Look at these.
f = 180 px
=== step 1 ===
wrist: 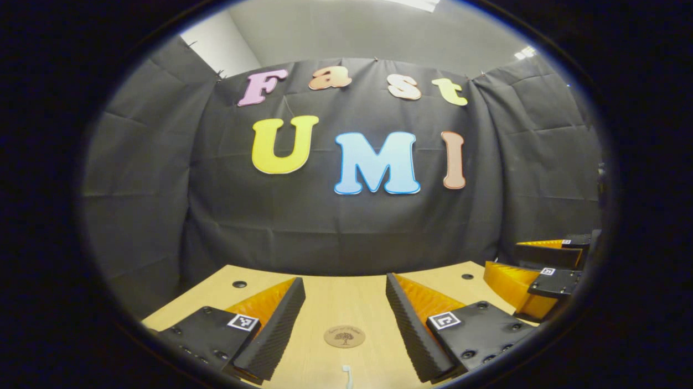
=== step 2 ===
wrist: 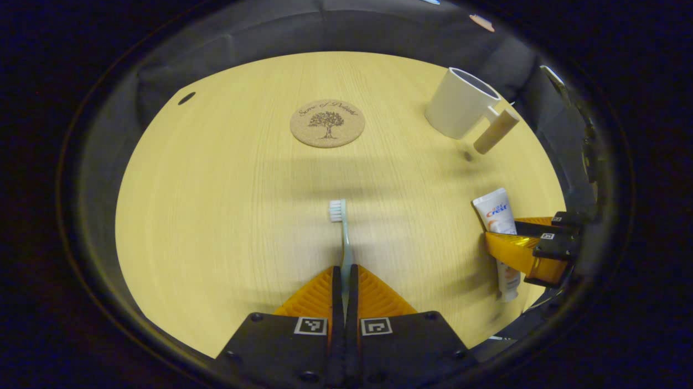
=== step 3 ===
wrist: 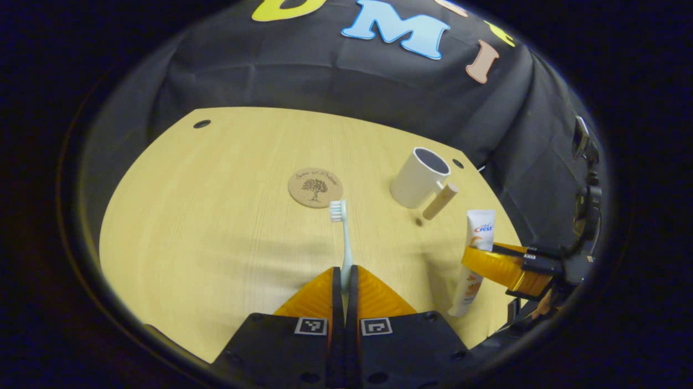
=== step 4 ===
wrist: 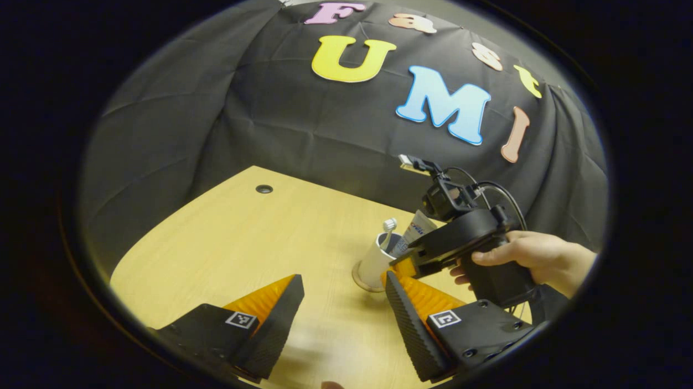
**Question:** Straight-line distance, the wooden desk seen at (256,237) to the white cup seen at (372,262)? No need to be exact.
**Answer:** 10 in.

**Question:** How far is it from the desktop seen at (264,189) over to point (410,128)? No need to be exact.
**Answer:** 26 in.

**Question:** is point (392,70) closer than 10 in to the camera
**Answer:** No.

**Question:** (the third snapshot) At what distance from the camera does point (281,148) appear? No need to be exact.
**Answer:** 14 in.

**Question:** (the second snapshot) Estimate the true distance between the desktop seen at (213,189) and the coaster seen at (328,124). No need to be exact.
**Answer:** 7 in.

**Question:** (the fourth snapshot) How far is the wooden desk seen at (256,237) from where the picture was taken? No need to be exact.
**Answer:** 13 in.

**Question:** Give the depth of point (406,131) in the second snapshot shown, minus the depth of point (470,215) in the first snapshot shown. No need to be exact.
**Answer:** -23 in.

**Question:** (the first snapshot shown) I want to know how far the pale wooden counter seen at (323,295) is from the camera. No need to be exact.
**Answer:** 20 in.

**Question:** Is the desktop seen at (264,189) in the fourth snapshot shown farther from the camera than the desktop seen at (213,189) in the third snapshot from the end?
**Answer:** Yes.

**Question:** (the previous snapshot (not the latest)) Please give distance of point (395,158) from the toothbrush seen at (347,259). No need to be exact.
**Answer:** 15 in.

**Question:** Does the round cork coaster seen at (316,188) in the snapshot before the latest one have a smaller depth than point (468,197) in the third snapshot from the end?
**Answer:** No.

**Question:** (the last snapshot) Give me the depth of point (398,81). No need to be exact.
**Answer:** 24 in.

